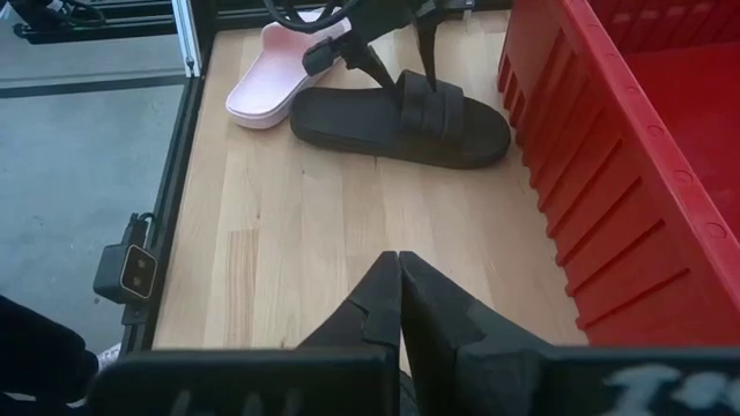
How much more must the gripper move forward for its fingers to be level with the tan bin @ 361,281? Not visible.
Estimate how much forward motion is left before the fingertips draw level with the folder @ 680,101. Not in this picture.
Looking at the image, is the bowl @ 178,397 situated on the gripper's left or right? Not in frame.
Depth estimate for the bin @ 601,173, please. Roughly 11.2 inches.
